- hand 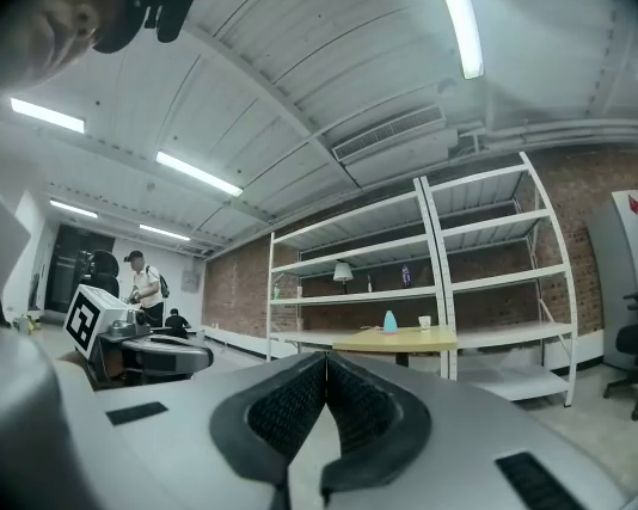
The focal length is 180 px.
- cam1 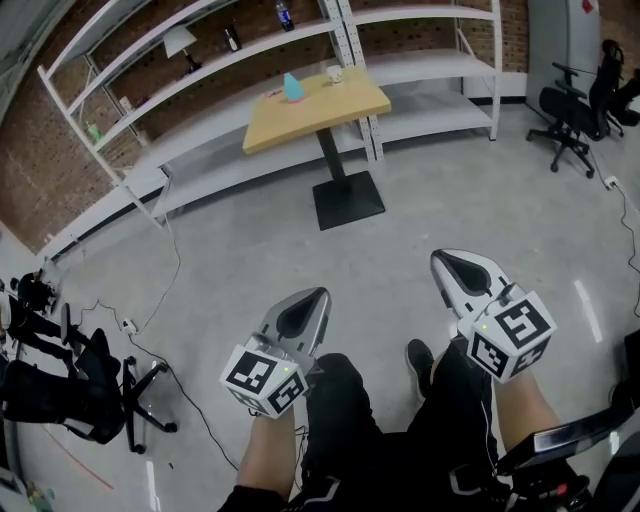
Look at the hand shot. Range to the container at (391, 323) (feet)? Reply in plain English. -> Around 3.2 feet.
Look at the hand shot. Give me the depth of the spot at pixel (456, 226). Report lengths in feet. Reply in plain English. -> Its depth is about 5.5 feet.
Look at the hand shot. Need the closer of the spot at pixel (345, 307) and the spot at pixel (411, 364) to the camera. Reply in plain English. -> The spot at pixel (411, 364) is the nearer one.
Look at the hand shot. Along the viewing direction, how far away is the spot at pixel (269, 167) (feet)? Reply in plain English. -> 8.0 feet, roughly.
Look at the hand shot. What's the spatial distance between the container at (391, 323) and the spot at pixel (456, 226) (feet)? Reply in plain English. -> roughly 4.9 feet
